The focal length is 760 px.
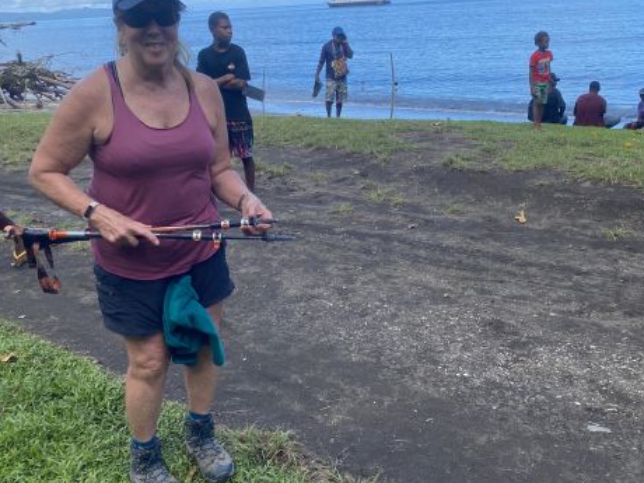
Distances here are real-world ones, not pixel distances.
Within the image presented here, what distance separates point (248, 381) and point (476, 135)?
24.0 feet

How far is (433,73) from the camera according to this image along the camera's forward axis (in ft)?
136

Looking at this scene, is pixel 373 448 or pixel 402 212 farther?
pixel 402 212

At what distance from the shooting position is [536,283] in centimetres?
551

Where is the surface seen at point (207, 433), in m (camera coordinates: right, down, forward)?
(-0.50, 0.83, 3.31)

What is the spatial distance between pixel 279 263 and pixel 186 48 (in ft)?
10.6

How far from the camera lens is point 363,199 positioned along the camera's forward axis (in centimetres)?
806

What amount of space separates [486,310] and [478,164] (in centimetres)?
405

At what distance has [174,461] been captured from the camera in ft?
11.0

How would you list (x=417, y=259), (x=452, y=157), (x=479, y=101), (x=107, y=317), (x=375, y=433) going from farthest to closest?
(x=479, y=101), (x=452, y=157), (x=417, y=259), (x=375, y=433), (x=107, y=317)

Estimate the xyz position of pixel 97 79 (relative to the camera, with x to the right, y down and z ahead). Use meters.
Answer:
(-0.84, -0.60, 2.81)

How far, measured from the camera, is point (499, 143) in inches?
394

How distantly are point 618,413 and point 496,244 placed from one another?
9.23 ft

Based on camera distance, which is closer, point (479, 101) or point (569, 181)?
point (569, 181)

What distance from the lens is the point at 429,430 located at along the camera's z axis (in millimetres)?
3663

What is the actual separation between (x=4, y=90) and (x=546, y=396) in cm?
2224

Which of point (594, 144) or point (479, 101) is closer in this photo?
point (594, 144)

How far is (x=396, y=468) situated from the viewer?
11.1 feet

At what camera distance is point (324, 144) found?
34.8 ft

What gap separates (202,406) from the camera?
3269mm

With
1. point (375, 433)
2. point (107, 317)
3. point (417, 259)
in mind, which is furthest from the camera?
point (417, 259)

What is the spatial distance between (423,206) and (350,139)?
131 inches

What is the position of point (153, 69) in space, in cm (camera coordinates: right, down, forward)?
(-64, -65, 285)
